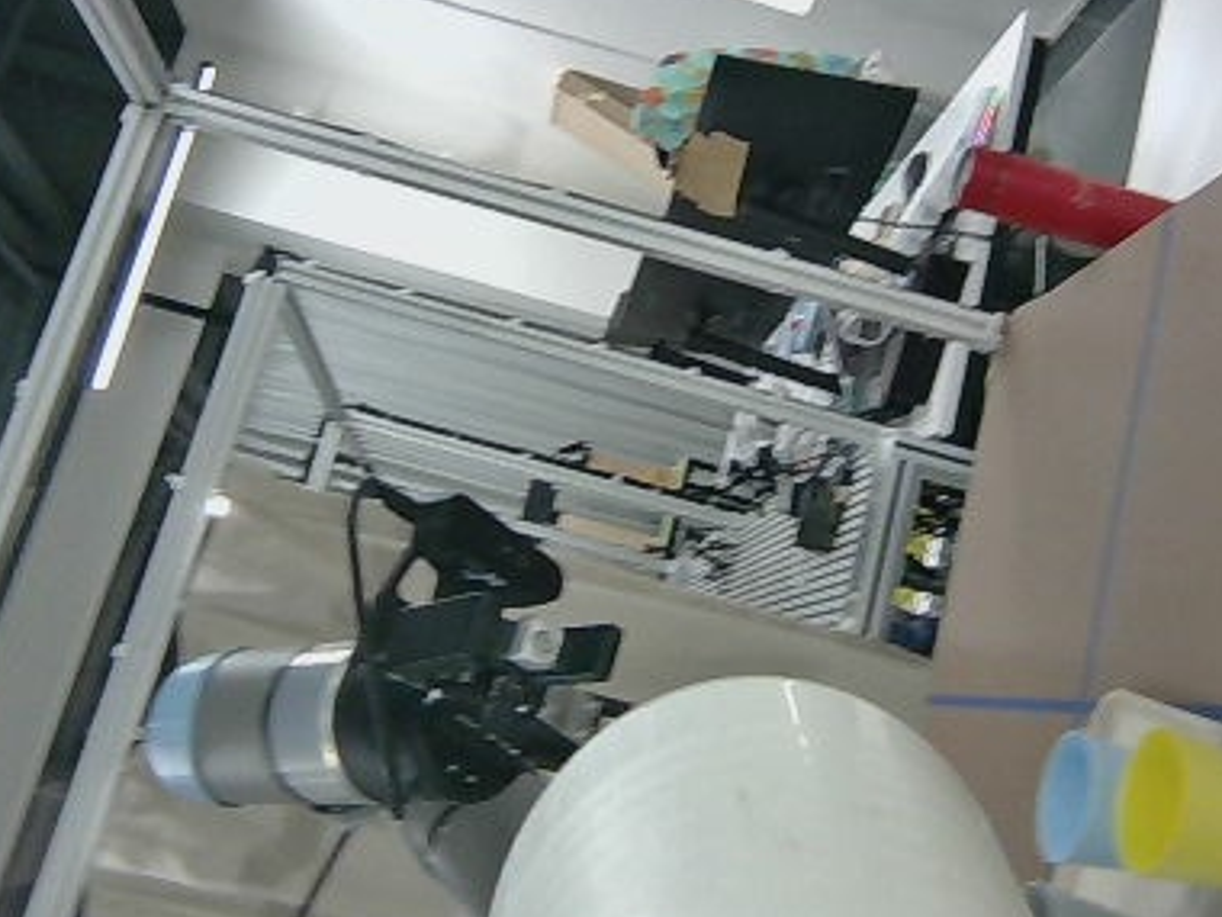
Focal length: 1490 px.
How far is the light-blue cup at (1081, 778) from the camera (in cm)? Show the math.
Actual size: about 7.0 cm
Edge pixels: (1076, 862), (1085, 733)
Size in the image = sqrt((1085 - 1076)^2 + (862 - 733)^2) = 129 px
Depth = focal length * actual size / size in the image = 1490 * 7.0 / 129 = 80.9 cm
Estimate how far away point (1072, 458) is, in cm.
120.8
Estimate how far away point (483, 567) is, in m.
0.75
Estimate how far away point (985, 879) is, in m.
0.23
